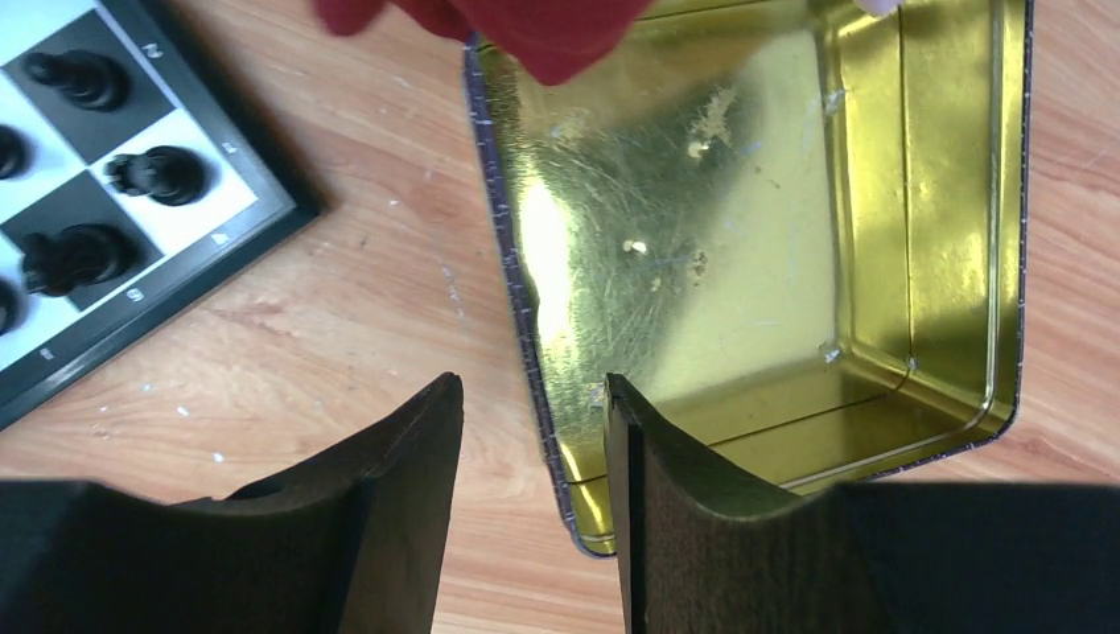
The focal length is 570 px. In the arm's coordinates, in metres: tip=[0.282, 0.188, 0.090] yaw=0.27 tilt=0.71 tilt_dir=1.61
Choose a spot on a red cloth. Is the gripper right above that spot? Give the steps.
Red cloth: pixel (558, 33)
Spot straight below the gripper: (521, 366)
Error right in the image ≈ 0.002 m
Error up in the image ≈ 0.081 m
Image right, in the arm's axes = (cos(yaw), sin(yaw)) = (cos(0.27), sin(0.27)) = (0.964, 0.267)
Image up, in the arm's axes = (-sin(yaw), cos(yaw)) = (-0.267, 0.964)
Move = error right * image right + error up * image up = 0.002 * (0.964, 0.267) + 0.081 * (-0.267, 0.964) = (-0.020, 0.079) m
New position = tip + move = (0.282, 0.188) + (-0.020, 0.079) = (0.262, 0.267) m
Distance to move = sqrt((-0.020)^2 + 0.079^2) = 0.081 m
Lined up (within 0.02 m)? 0.081 >= 0.02, so no
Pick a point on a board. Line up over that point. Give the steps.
Board: pixel (99, 157)
Spot straight below the gripper: (521, 366)
Error right in the image ≈ -0.121 m
Error up in the image ≈ 0.061 m
Image right, in the arm's axes = (cos(yaw), sin(yaw)) = (cos(0.27), sin(0.27)) = (0.964, 0.267)
Image up, in the arm's axes = (-sin(yaw), cos(yaw)) = (-0.267, 0.964)
Move = error right * image right + error up * image up = -0.121 * (0.964, 0.267) + 0.061 * (-0.267, 0.964) = (-0.133, 0.026) m
New position = tip + move = (0.282, 0.188) + (-0.133, 0.026) = (0.149, 0.214) m
Distance to move = sqrt((-0.133)^2 + 0.026^2) = 0.136 m
Lined up to begin with (within 0.02 m)? 0.136 >= 0.02, so no
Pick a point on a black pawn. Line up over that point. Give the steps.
Black pawn: pixel (79, 73)
Spot straight below the gripper: (521, 366)
Error right in the image ≈ -0.120 m
Error up in the image ≈ 0.084 m
Image right, in the arm's axes = (cos(yaw), sin(yaw)) = (cos(0.27), sin(0.27)) = (0.964, 0.267)
Image up, in the arm's axes = (-sin(yaw), cos(yaw)) = (-0.267, 0.964)
Move = error right * image right + error up * image up = -0.120 * (0.964, 0.267) + 0.084 * (-0.267, 0.964) = (-0.138, 0.049) m
New position = tip + move = (0.282, 0.188) + (-0.138, 0.049) = (0.144, 0.237) m
Distance to move = sqrt((-0.138)^2 + 0.049^2) = 0.146 m
Lined up to begin with (within 0.02 m)? 0.146 >= 0.02, so no
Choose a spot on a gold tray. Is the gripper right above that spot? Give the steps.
Gold tray: pixel (756, 190)
Spot straight below the gripper: (521, 366)
Error right in the image ≈ 0.099 m
Error up in the image ≈ 0.055 m
Image right, in the arm's axes = (cos(yaw), sin(yaw)) = (cos(0.27), sin(0.27)) = (0.964, 0.267)
Image up, in the arm's axes = (-sin(yaw), cos(yaw)) = (-0.267, 0.964)
Move = error right * image right + error up * image up = 0.099 * (0.964, 0.267) + 0.055 * (-0.267, 0.964) = (0.081, 0.079) m
New position = tip + move = (0.282, 0.188) + (0.081, 0.079) = (0.363, 0.267) m
Distance to move = sqrt(0.081^2 + 0.079^2) = 0.113 m
Lined up (within 0.02 m)? 0.113 >= 0.02, so no
